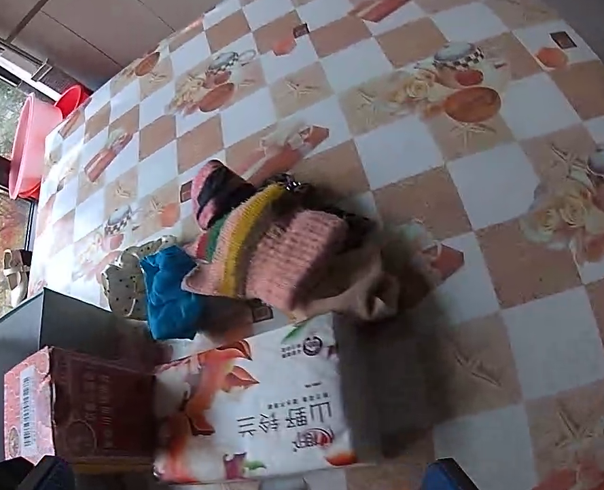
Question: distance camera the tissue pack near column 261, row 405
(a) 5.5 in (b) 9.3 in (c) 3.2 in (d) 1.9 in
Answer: b

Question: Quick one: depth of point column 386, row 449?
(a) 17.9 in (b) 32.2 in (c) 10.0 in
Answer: c

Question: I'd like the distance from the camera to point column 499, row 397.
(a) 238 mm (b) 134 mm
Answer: a

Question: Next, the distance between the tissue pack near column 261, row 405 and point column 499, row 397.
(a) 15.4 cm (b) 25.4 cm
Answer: a

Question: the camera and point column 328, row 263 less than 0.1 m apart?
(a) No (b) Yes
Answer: a

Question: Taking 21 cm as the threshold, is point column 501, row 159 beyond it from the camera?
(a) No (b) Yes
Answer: b

